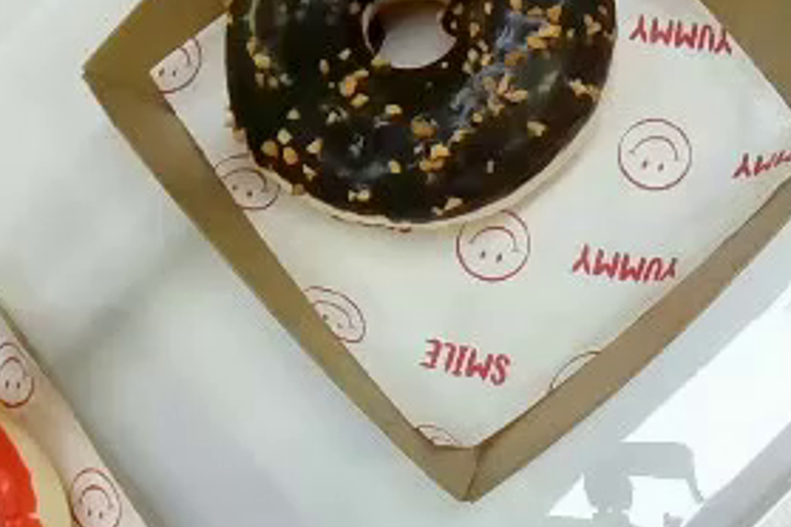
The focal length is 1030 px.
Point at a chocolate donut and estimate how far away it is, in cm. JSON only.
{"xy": [406, 145], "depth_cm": 22.0}
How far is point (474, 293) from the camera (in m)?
0.24
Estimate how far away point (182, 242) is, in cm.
26.4
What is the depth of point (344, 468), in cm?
24.6
